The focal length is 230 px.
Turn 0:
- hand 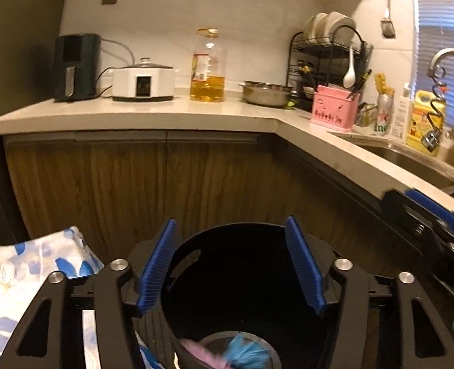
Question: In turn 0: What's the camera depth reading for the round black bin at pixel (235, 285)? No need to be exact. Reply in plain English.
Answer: Approximately 35 cm.

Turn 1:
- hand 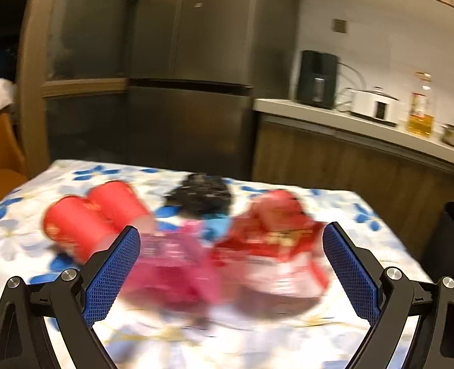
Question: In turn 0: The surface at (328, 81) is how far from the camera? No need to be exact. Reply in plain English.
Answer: It's roughly 90 cm from the lens.

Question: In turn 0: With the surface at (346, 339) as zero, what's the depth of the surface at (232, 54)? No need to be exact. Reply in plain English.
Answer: I'd say 104 cm.

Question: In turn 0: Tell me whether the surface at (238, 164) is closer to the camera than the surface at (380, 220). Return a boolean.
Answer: False

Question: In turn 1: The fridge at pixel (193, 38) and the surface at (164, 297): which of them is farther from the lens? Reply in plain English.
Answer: The fridge at pixel (193, 38) is deeper.

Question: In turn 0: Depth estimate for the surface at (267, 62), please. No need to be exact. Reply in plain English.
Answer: It's about 115 cm away.

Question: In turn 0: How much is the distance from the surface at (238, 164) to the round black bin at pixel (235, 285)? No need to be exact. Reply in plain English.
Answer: The distance is about 47 cm.

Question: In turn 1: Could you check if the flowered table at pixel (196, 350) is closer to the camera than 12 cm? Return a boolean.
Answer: False

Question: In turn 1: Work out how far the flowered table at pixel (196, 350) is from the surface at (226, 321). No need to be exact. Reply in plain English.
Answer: I'd say 4 cm.

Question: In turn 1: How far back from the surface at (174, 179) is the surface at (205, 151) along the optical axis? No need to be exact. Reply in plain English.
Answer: About 50 cm further away.

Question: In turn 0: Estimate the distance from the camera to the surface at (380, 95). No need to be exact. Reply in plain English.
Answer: It's roughly 76 cm from the lens.

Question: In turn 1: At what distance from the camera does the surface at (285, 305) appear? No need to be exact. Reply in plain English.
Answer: Depth: 21 cm.

